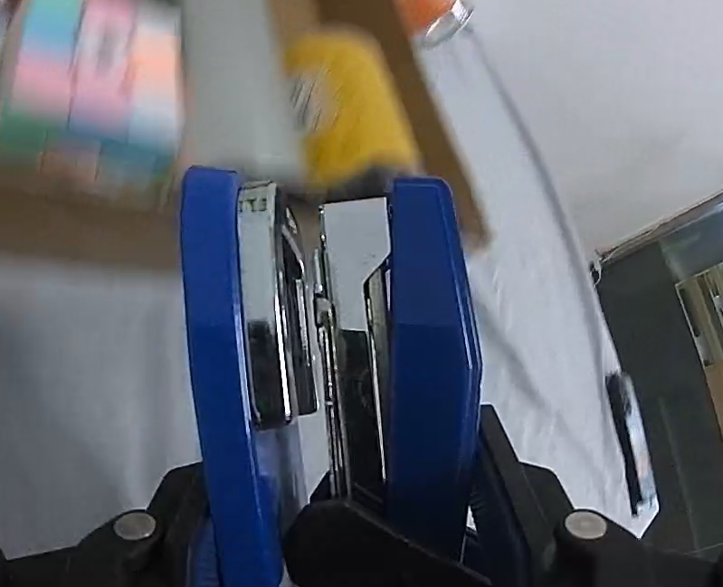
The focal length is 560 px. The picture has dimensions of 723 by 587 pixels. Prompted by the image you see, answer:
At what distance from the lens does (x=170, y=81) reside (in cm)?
23.4

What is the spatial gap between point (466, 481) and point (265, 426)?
0.039 metres

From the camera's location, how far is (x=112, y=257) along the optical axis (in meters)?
0.268

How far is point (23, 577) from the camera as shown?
0.072m

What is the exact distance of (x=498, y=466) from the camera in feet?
0.325

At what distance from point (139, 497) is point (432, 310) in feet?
0.672

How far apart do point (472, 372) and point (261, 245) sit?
1.75 inches

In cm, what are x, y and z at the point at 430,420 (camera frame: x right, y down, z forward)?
(1.2, 2.3, 9.8)

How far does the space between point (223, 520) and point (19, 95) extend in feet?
0.583

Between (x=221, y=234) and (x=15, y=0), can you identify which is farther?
(x=15, y=0)

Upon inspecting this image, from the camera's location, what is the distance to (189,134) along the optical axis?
0.810 feet

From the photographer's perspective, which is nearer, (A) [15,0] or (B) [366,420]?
(B) [366,420]

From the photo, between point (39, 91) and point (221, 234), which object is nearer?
point (221, 234)

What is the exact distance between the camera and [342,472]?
0.109 metres

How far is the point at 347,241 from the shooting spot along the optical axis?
113mm

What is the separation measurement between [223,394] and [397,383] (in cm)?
3.1

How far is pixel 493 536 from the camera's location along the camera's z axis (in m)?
0.092

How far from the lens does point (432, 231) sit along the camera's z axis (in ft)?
0.328

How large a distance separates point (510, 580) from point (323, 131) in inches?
11.44

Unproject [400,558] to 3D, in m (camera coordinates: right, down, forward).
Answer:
(0.007, 0.047, 0.091)

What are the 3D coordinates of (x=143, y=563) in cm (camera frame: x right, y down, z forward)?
(-3.5, 4.4, 7.8)
